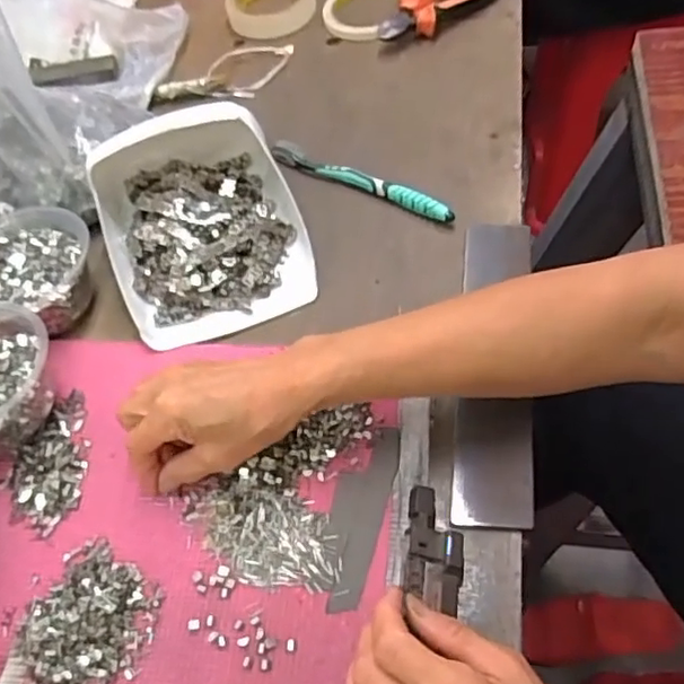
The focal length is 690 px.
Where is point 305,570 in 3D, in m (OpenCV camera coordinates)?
(-0.022, 0.138, 0.411)

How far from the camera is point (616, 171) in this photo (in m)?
0.831

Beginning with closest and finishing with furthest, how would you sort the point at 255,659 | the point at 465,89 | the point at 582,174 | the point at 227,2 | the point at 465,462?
the point at 255,659 < the point at 465,462 < the point at 465,89 < the point at 227,2 < the point at 582,174

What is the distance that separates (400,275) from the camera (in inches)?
21.74

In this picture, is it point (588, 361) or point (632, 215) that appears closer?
point (588, 361)

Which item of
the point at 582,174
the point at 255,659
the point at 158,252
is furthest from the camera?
the point at 582,174

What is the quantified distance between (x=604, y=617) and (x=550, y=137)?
2.952 ft

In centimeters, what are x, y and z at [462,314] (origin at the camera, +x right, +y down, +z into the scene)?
(7.1, -1.6, 41.3)

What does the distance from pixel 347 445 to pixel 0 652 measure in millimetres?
248

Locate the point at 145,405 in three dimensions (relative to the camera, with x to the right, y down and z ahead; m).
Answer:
(-0.125, 0.040, 0.434)

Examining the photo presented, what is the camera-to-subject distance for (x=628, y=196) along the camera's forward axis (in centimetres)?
86.7

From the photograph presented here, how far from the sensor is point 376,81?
69.0 cm

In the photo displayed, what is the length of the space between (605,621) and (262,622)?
760 millimetres

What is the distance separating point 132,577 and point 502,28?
61.9 centimetres

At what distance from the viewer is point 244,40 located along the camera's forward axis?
0.758 meters

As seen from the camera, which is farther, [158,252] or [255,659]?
[158,252]

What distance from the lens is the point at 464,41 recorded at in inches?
28.10

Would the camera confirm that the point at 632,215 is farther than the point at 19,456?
Yes

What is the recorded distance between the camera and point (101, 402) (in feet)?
1.650

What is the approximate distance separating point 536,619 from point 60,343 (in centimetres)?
79.7

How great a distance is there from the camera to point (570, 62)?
1.331 m

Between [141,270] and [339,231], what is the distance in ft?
0.540

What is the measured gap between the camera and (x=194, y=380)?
1.357 feet
